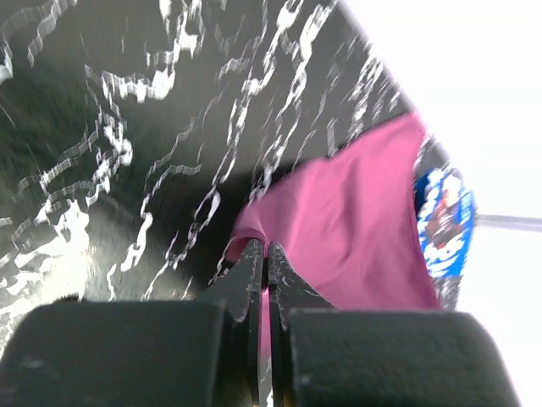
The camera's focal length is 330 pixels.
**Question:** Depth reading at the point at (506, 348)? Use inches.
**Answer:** approx. 29.9 inches

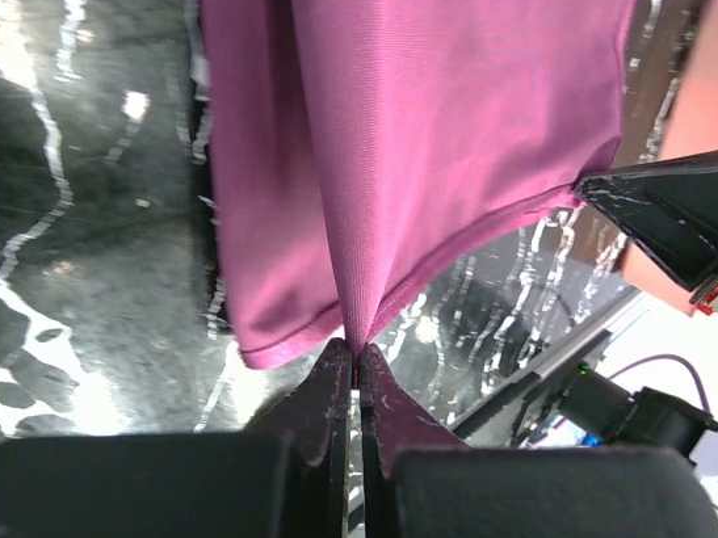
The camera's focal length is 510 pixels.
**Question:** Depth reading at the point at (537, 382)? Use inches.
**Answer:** approx. 19.7 inches

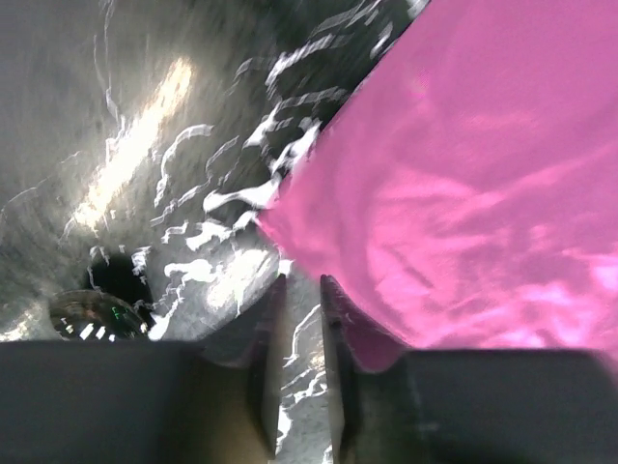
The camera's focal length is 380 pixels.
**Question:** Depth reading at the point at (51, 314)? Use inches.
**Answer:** approx. 5.9 inches

